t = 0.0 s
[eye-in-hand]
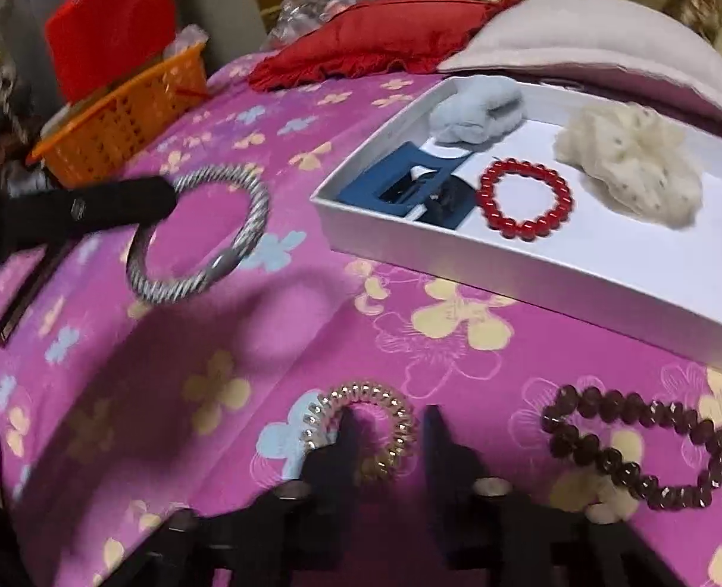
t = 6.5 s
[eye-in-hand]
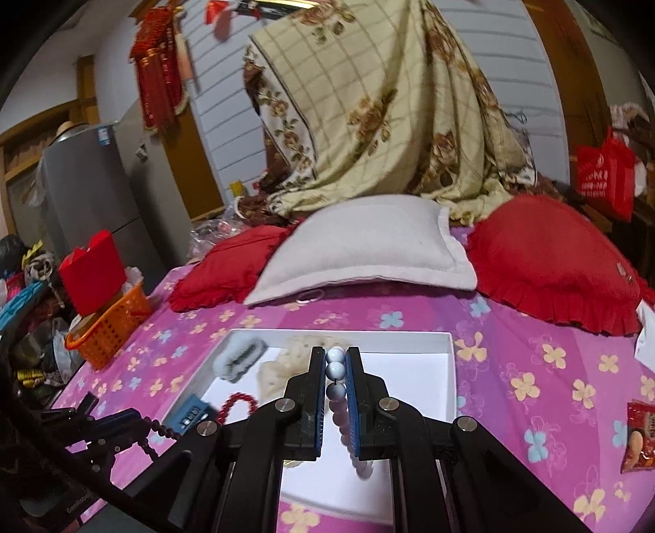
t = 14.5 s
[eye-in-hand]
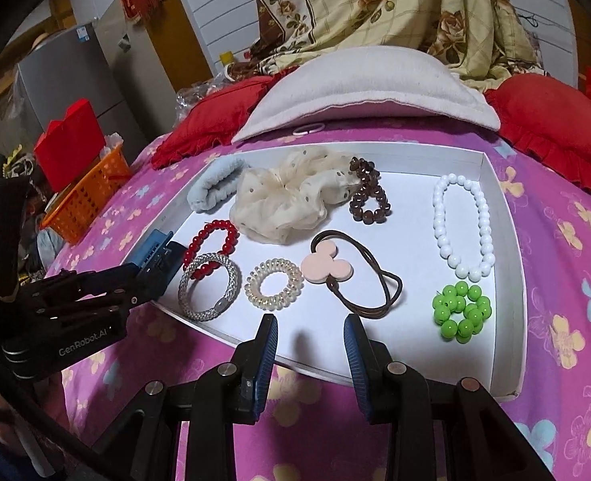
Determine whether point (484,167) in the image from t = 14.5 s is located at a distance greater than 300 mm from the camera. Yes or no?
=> no
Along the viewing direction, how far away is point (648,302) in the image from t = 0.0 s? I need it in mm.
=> I'd say 101 mm.
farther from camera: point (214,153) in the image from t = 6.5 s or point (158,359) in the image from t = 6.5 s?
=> Point (214,153) in the image from t = 6.5 s is farther.
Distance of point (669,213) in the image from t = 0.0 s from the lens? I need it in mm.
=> Estimated at 146 mm.
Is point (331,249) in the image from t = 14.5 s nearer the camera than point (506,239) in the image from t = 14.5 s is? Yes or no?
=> no
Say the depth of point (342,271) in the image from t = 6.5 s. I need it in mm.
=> About 409 mm from the camera.
